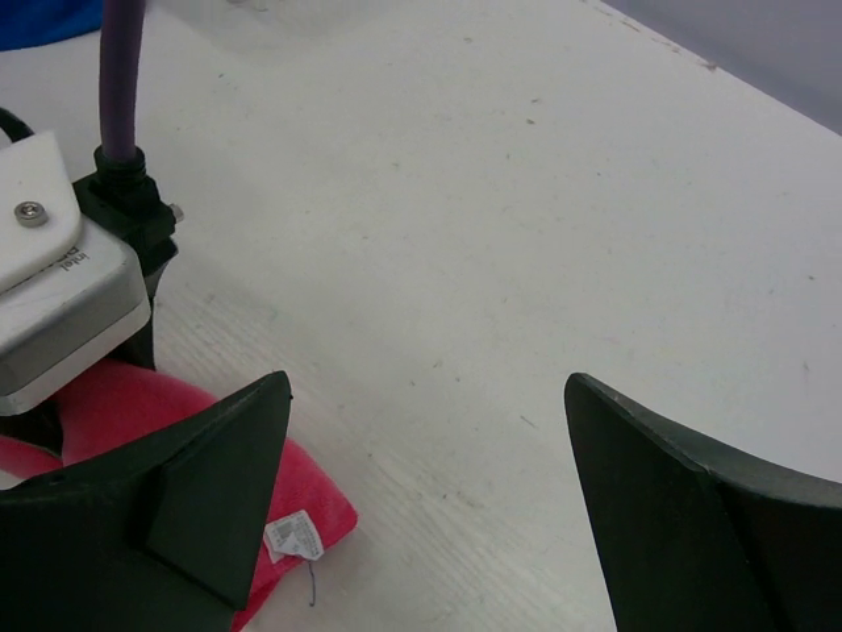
> Suppose you trimmed away the right half of the picture. Would most of the pink towel at pixel column 119, row 402 remain?
(a) yes (b) no
(a)
> If a marble started at the pink towel at pixel column 119, row 402 and rolled straight toward the right edge of the photo, would it cross the photo's centre line?
(a) yes (b) no
(a)
